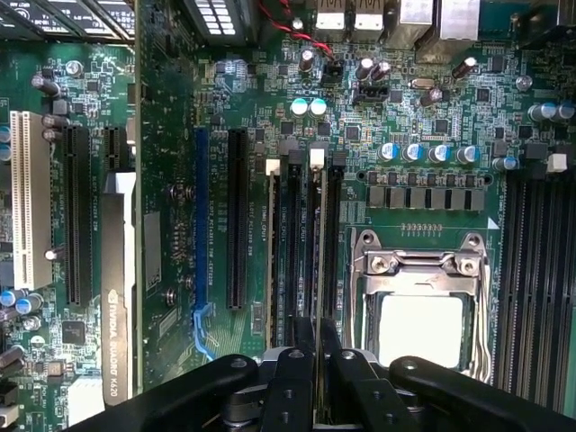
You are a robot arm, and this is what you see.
Who is nearer to the camera, the graphics card at x=118, y=298 or the surface at x=471, y=105?
Options: the surface at x=471, y=105 | the graphics card at x=118, y=298
Answer: the graphics card at x=118, y=298
how far away is the white latch at x=315, y=157 from the camera in this shot
Options: 164 mm | 84 mm
Answer: 164 mm
Give me the depth of the surface at x=522, y=224.
Options: 185 mm | 115 mm
Answer: 185 mm
